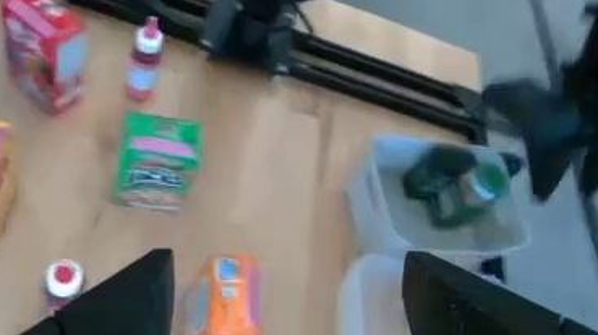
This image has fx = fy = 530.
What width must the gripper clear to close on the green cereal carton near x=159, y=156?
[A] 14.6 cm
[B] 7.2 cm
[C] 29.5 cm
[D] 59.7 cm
B
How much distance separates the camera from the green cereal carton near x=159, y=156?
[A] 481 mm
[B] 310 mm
A
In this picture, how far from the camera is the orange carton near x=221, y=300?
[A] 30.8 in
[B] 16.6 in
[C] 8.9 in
B
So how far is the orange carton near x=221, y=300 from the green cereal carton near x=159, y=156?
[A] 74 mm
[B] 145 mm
B
